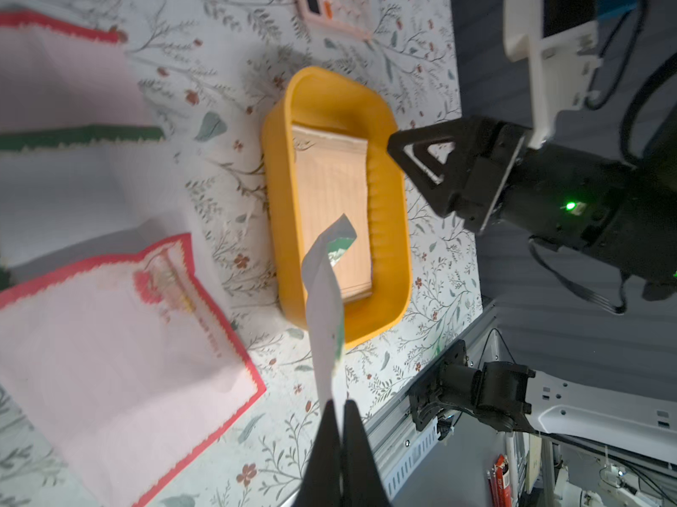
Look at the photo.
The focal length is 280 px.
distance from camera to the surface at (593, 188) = 17 cm.
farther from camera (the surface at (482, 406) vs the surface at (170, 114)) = The surface at (482, 406).
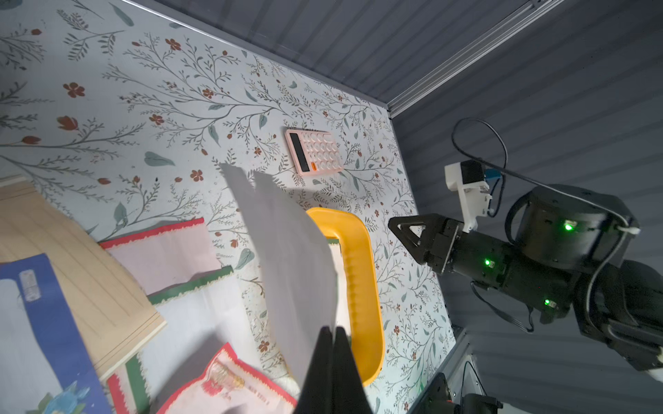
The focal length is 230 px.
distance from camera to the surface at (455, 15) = 54 cm.
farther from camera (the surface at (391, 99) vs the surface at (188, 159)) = The surface at (391, 99).
